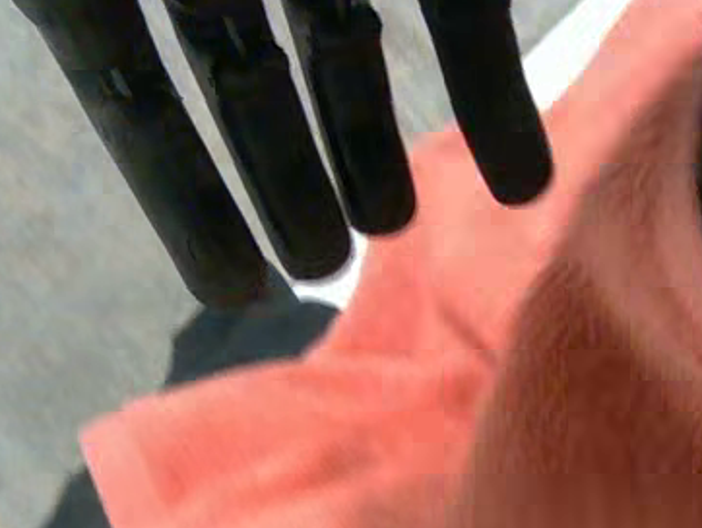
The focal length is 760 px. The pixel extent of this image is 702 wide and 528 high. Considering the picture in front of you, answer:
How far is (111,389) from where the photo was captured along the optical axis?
0.63 m

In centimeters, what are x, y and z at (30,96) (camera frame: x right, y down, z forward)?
(-23.5, -12.3, 60.7)

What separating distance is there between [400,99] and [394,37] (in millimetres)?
52

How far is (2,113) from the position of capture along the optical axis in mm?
603

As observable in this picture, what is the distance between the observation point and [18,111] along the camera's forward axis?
1.987ft

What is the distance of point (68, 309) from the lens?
620mm

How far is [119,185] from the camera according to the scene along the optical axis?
626mm

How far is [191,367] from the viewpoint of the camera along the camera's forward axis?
53.8cm

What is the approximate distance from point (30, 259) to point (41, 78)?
135mm

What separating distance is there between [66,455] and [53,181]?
0.701ft

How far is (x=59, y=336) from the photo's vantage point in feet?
2.03

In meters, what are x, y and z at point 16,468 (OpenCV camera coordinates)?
(-0.258, 0.160, 0.615)

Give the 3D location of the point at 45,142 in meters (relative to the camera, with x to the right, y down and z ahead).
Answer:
(-0.227, -0.090, 0.611)

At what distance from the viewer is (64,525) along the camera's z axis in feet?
1.64

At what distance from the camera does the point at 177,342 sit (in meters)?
0.56
